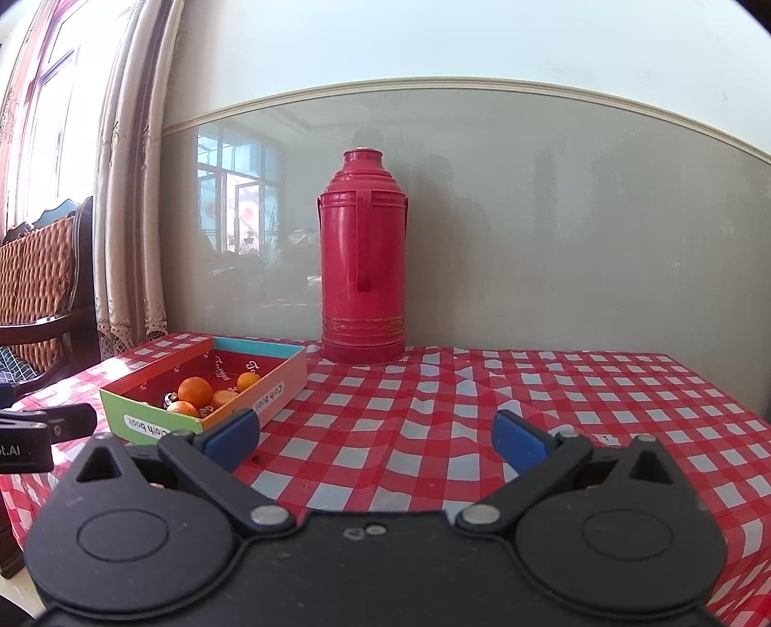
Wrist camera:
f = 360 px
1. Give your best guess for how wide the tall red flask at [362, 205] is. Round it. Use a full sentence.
The real-world width of the tall red flask at [362, 205] is close to 14 centimeters.
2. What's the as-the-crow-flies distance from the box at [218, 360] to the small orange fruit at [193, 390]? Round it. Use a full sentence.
The actual distance between the box at [218, 360] and the small orange fruit at [193, 390] is close to 17 centimeters.
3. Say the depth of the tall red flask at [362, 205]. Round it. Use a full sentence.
The tall red flask at [362, 205] lies at roughly 50 centimeters from the camera.
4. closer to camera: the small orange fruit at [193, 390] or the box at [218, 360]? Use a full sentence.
In this photo, of the small orange fruit at [193, 390] and the box at [218, 360], the one closer to the camera is the small orange fruit.
